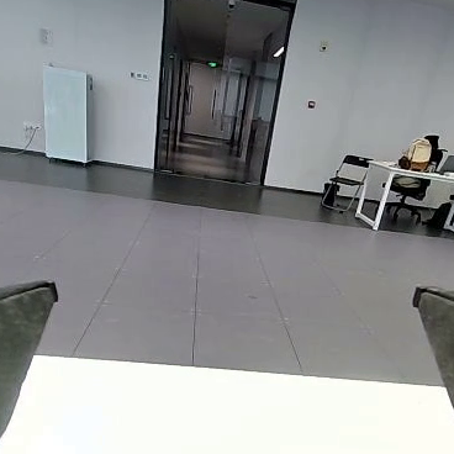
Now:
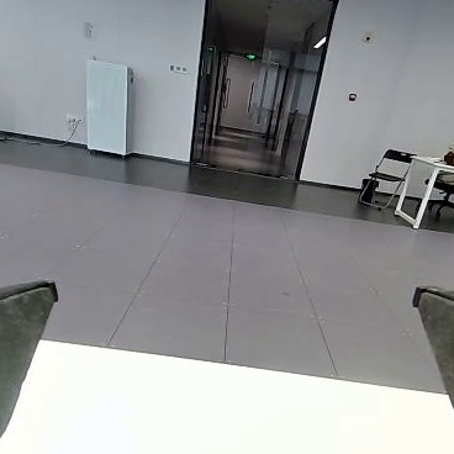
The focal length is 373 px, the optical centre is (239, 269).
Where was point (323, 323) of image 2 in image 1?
[290, 324]
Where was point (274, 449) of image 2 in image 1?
[230, 441]
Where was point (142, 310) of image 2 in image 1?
[107, 319]
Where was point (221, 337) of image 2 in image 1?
[189, 342]
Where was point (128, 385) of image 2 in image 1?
[86, 389]
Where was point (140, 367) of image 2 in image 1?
[97, 371]
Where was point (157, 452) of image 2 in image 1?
[114, 451]
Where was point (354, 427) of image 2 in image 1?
[306, 416]
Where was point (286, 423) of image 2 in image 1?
[242, 416]
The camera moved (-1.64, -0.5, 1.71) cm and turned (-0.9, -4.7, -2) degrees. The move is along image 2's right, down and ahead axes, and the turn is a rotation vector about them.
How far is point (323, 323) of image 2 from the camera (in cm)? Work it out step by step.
Same point in image 1: (290, 324)
Lens distortion: small
With the camera's turn undone = (290, 324) rotated by (0.9, 4.7, 2) degrees = (320, 321)
Disparity in x = 320 - 323 = -3 px, too small to triangulate
Estimated depth ~ 177.1 cm
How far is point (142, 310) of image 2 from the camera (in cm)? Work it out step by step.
Same point in image 1: (107, 319)
Lens distortion: small
With the camera's turn undone = (107, 319) rotated by (0.9, 4.7, 2) degrees = (139, 308)
Disparity in x = 139 - 142 = -3 px, too small to triangulate
Estimated depth ~ 165.3 cm
